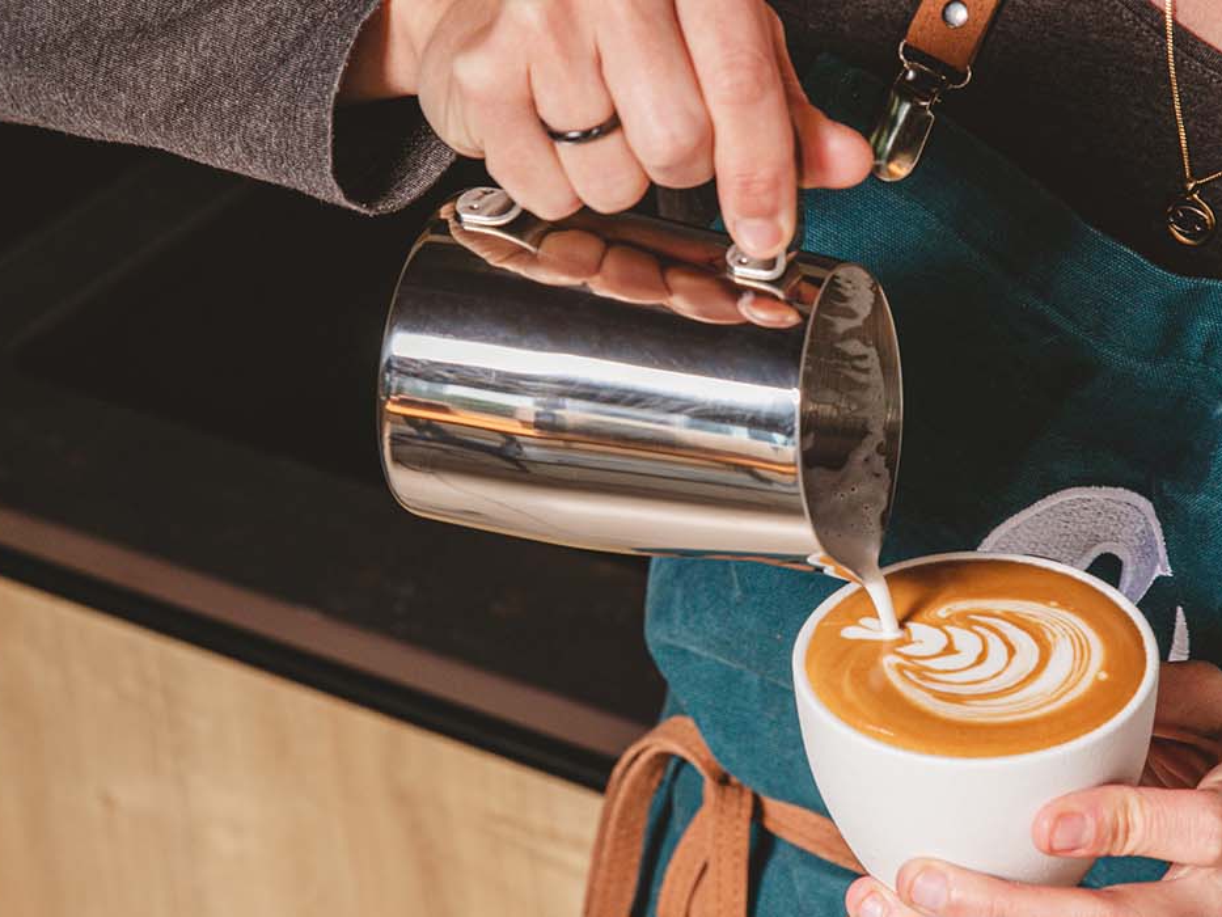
Quick check: width of the stainless steel milk pitcher at (641,387)? (Unit: millimetres) Number only.
83
I'm wondering whether the white ceramic cup at (965,787) is less wide than 40 mm. True or false?
false
Looking at this photo, what's the depth of the stainless steel milk pitcher at (641,387)? (Unit: millimetres) Number only.
677
The white ceramic cup at (965,787) is how far from the camera? (Unit: millimetres) Number only.
676
